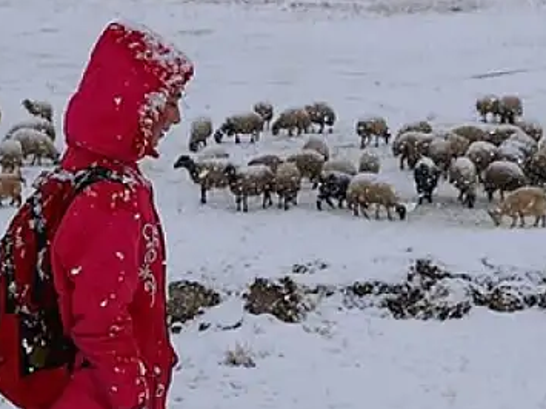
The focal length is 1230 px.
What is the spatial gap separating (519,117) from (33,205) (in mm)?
20023

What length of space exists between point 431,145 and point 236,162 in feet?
9.39

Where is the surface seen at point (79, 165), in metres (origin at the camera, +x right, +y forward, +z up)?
(-0.49, 3.18, 0.10)

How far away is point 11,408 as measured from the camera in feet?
31.0

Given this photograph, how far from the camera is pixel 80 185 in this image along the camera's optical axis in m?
3.13

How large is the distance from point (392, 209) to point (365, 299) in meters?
4.01

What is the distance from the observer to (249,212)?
15869 mm

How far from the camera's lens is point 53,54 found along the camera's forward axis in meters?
33.3

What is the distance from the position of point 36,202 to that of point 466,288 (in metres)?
8.88

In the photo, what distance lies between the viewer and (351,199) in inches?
611

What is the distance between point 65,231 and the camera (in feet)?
10.1

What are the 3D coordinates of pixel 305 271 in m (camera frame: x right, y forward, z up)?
(0.33, 12.36, -0.67)

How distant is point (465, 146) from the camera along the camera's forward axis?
17.8m

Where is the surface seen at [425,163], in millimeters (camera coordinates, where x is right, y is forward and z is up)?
(2030, 16456, 538)

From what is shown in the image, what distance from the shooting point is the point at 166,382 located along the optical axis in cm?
337

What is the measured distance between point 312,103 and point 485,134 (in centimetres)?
515

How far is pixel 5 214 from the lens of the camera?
15.8m
